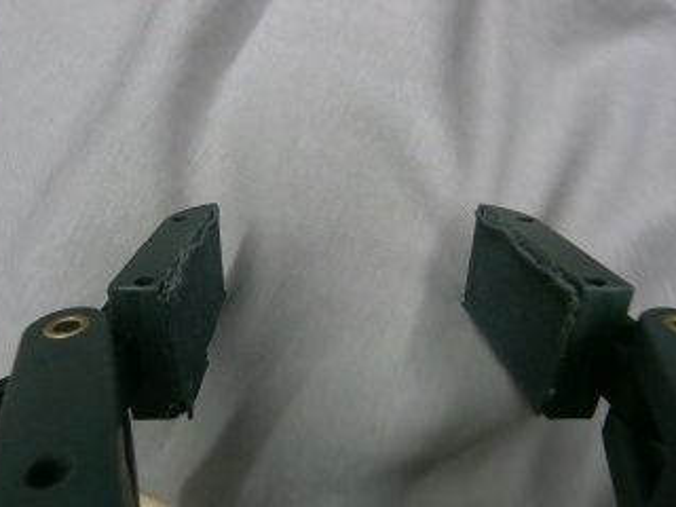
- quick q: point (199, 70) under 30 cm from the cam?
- yes
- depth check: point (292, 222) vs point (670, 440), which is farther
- point (292, 222)
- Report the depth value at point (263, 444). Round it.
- 13 cm
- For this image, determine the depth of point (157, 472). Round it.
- 12 cm
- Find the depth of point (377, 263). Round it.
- 14 cm
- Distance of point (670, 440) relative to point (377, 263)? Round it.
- 9 cm
